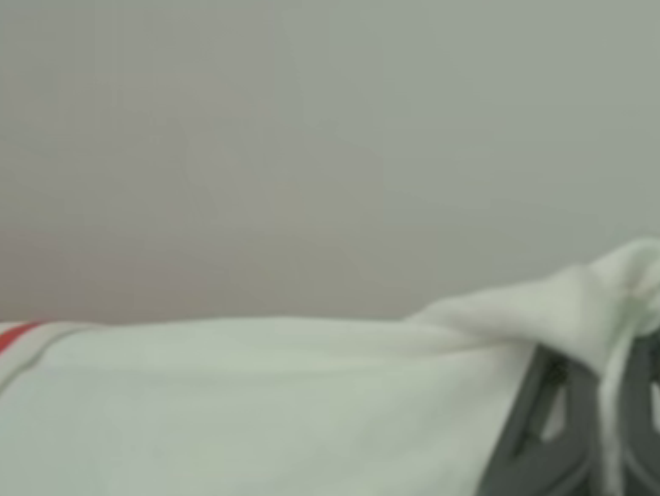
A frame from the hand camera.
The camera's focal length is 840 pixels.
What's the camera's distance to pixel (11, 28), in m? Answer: Looks like 0.294 meters.
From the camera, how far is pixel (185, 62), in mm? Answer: It's about 282 millimeters away.
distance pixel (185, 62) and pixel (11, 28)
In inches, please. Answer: 2.1 inches
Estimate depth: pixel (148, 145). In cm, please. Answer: Its depth is about 29.6 centimeters.
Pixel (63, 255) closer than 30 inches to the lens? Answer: yes
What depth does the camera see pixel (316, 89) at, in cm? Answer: 27.3 centimeters, roughly.
